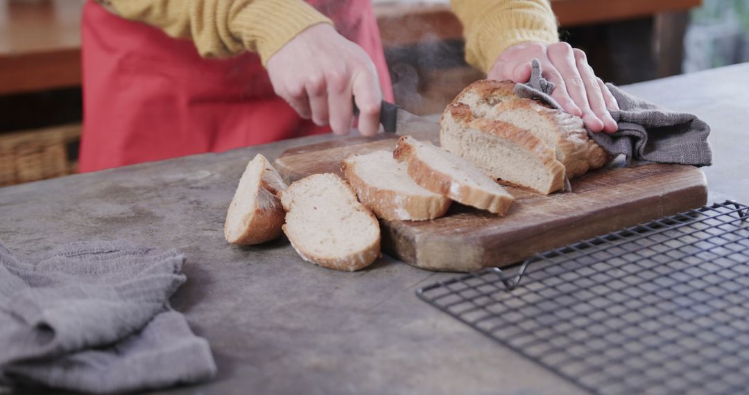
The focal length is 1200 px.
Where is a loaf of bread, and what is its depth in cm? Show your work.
Pixel: (517, 137)
Edge pixels: (444, 111), (601, 165)
Size in pixels = √((601 - 444)² + (165 - 111)²) = 166 px
True size ≈ 15.5 cm
Distance from the camera = focal length × true size / size in pixels = 1200 × 15.5 / 166 = 112.0 cm
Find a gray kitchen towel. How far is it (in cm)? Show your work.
Pixel: (639, 128)
Edge pixels: (517, 84), (711, 155)
Size in pixels = √((711 - 517)² + (155 - 84)²) = 207 px
True size ≈ 19.8 cm
Distance from the camera = focal length × true size / size in pixels = 1200 × 19.8 / 207 = 114.8 cm
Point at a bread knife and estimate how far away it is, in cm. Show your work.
Pixel: (403, 121)
Edge pixels: (354, 105), (439, 132)
Size in pixels = √((439 - 354)² + (132 - 105)²) = 89 px
True size ≈ 9.2 cm
Distance from the camera = focal length × true size / size in pixels = 1200 × 9.2 / 89 = 124.0 cm
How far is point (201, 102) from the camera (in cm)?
143.9
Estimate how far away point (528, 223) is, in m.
1.01
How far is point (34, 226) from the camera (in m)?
1.12
